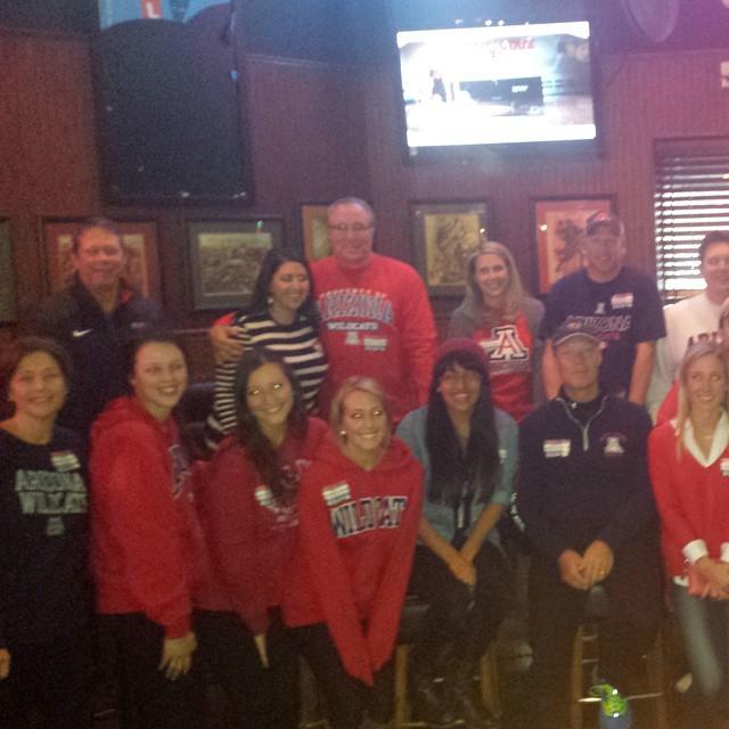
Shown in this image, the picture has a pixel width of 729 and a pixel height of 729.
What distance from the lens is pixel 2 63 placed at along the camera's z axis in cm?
351

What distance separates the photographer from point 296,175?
13.5 ft

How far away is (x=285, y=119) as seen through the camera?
13.5 ft

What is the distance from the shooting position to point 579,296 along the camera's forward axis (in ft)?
11.0

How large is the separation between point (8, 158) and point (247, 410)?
1688 millimetres

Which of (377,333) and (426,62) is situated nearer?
(377,333)

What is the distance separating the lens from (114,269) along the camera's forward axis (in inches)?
113

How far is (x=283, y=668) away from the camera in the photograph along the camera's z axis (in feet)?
8.38

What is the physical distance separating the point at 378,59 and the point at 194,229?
125 centimetres

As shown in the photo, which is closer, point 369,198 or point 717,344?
point 717,344

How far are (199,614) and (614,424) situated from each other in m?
1.39

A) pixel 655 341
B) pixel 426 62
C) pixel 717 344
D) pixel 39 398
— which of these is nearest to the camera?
pixel 39 398

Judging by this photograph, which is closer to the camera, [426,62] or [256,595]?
[256,595]

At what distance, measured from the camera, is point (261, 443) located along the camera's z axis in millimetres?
2584

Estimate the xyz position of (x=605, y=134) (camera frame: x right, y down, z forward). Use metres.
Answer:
(1.18, -1.13, 4.43)

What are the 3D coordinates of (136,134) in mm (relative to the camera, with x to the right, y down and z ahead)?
(-934, -939, 3693)

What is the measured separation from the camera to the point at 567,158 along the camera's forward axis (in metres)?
4.41

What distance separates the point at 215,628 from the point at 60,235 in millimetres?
1839

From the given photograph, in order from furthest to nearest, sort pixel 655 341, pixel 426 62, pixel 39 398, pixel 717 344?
pixel 426 62, pixel 655 341, pixel 717 344, pixel 39 398

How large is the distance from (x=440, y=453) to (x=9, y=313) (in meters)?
1.79

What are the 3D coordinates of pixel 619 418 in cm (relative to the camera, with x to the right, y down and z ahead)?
(81, 17, 286)

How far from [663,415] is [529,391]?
0.60 metres

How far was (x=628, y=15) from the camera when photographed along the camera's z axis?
170 inches
